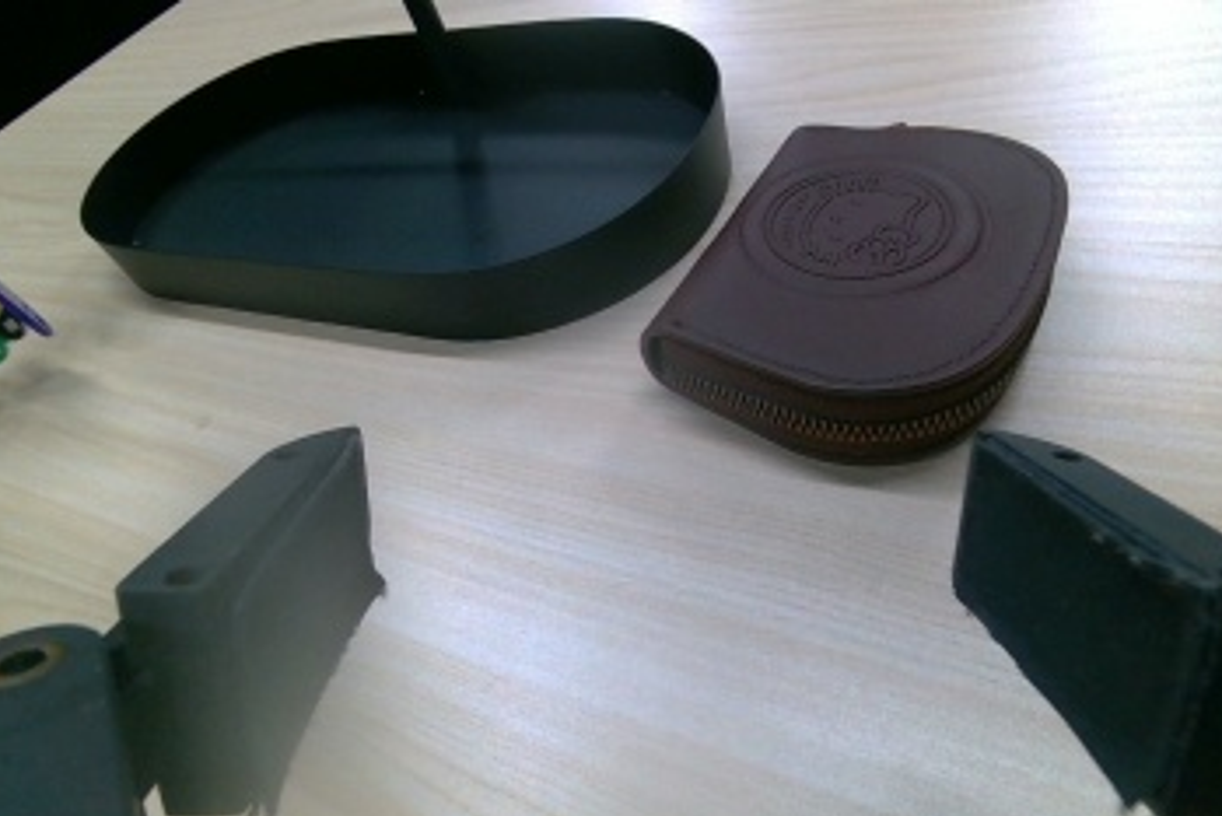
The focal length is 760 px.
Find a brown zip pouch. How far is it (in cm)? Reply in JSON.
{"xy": [838, 330], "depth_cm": 18.0}
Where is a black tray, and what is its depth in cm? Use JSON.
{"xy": [428, 183], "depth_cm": 32.1}
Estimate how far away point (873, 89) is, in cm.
28.4
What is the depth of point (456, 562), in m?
0.198
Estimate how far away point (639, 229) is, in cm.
23.3
